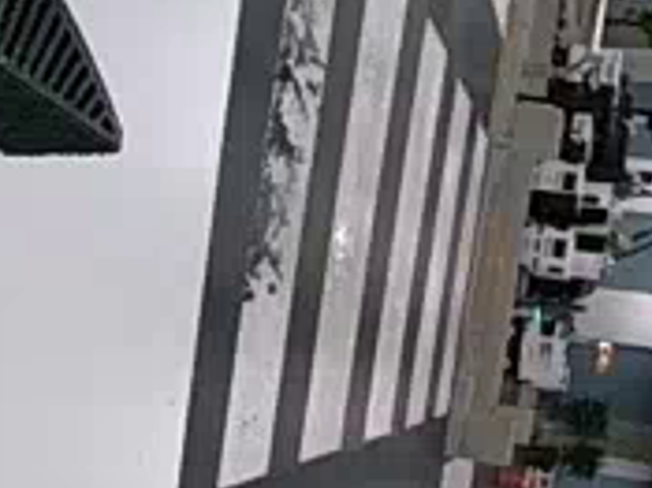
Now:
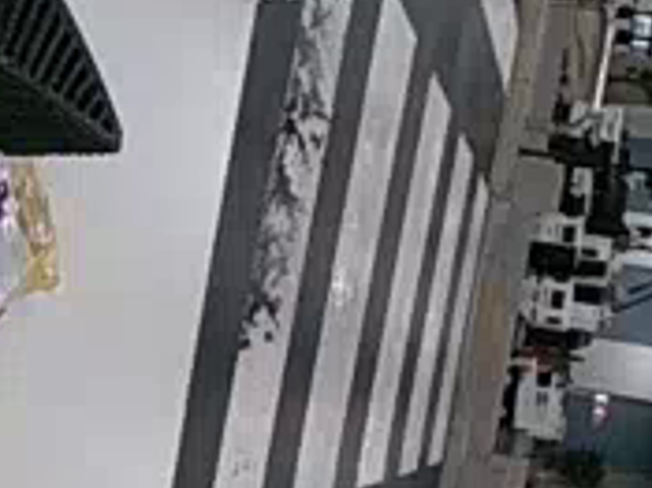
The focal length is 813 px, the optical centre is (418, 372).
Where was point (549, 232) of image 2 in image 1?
[549, 180]
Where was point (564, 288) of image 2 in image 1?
[565, 237]
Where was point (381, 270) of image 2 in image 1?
[382, 220]
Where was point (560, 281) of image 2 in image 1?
[561, 229]
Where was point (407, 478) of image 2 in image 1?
[415, 430]
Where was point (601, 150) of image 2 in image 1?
[601, 94]
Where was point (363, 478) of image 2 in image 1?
[370, 431]
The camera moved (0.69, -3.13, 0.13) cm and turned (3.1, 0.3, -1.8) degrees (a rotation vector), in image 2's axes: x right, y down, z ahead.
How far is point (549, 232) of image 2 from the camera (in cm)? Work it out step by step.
In image 1: (549, 180)
Lens distortion: small
Without the rotation = (549, 180) rotated by (-3.1, -0.3, 1.8) degrees = (548, 230)
Parallax in y = 230 - 232 = -2 px, too small to triangulate
Estimated depth ≈ 930.6 cm
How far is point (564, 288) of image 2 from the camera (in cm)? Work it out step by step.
In image 1: (565, 237)
Lens distortion: small
Without the rotation = (565, 237) rotated by (-3.1, -0.3, 1.8) degrees = (563, 287)
Parallax in x = 563 - 564 = -1 px, too small to triangulate
Estimated depth ≈ 932.1 cm
